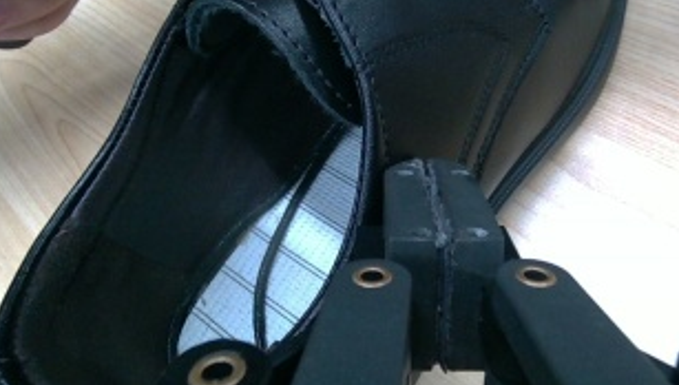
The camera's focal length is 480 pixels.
Q: Which object has the greater depth, pixel (67,94) or pixel (330,49)?
(A) pixel (67,94)
(B) pixel (330,49)
A: (A)
Q: Distance of pixel (567,299) from the lens?
(A) 9.3 cm
(B) 4.5 cm
(C) 6.5 cm
A: (C)
Q: Along the viewing direction, how far away is pixel (257,324)?
(A) 39.0 cm
(B) 18.6 cm
(C) 8.9 cm
(D) 4.2 cm
A: (B)
Q: Which would the camera see as farther away: pixel (624,100) or pixel (346,151)?
(A) pixel (624,100)
(B) pixel (346,151)
A: (B)
Q: Tell me the distance between the camera and pixel (326,54).
(A) 15.5 cm
(B) 10.0 cm
A: (B)
